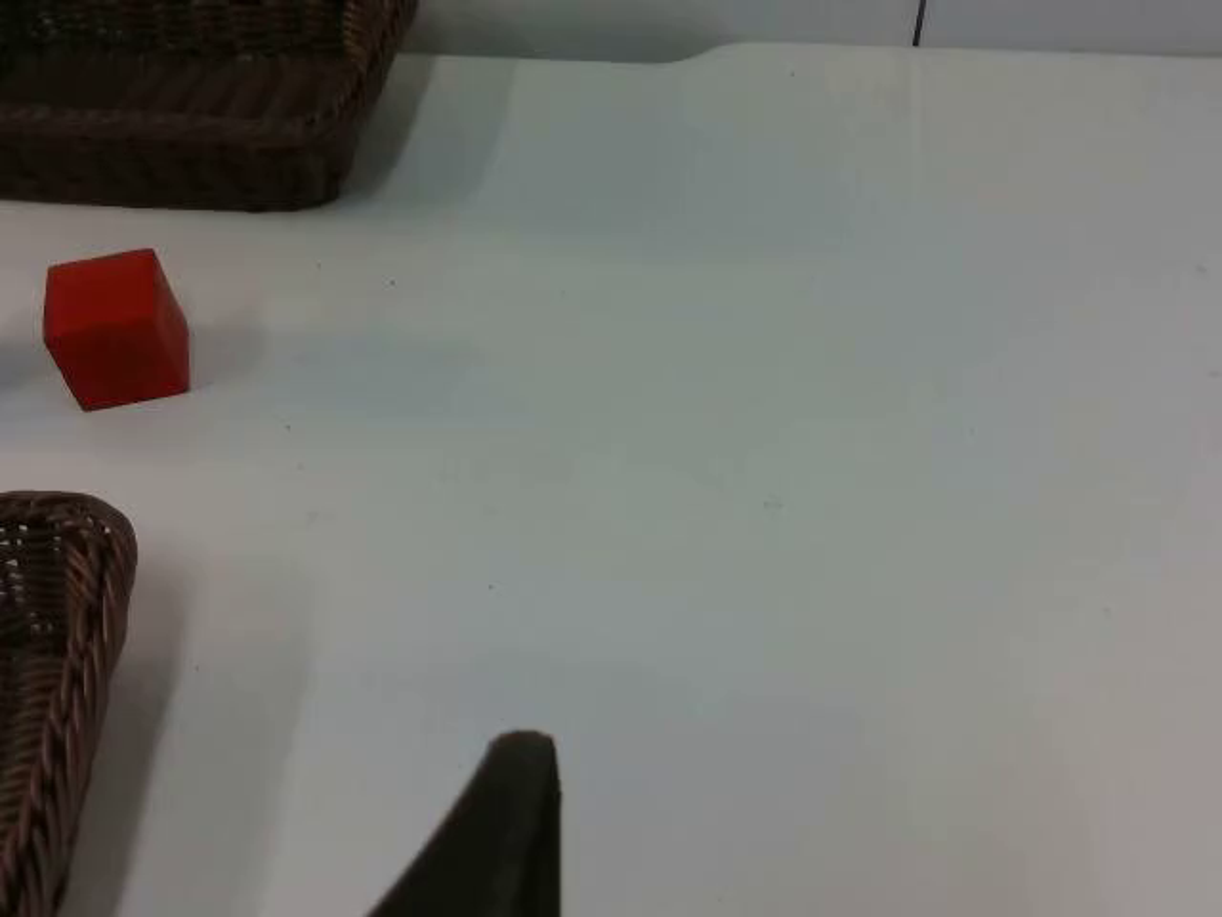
From the image, the width of the red cube located at column 117, row 335 is estimated at six centimetres.
